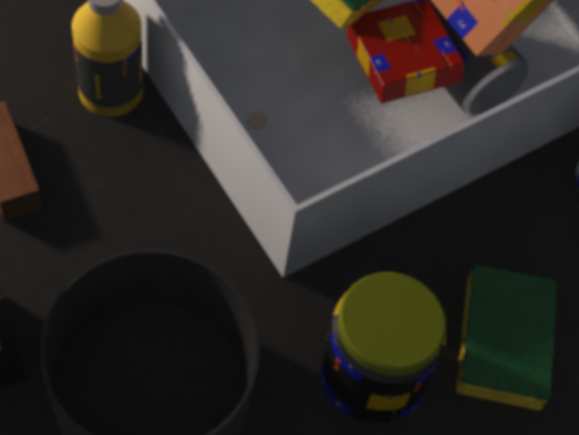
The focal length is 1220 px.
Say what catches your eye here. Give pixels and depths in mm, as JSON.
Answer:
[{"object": "sponge", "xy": [507, 337], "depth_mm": 1053}, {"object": "block", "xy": [5, 161], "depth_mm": 1084}]

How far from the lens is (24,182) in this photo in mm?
1076

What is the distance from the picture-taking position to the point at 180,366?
1039 mm

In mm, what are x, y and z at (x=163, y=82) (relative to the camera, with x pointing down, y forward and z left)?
(-129, 1152, 120)

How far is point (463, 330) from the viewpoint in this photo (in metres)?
1.07

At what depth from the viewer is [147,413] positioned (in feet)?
3.33

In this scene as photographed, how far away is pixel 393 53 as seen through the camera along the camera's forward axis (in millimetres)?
1104

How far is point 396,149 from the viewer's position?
3.823 feet

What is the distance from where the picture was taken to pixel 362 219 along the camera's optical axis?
1084mm

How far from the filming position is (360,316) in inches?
37.58

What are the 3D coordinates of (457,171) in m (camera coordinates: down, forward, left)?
(-0.042, 1.117, -0.150)
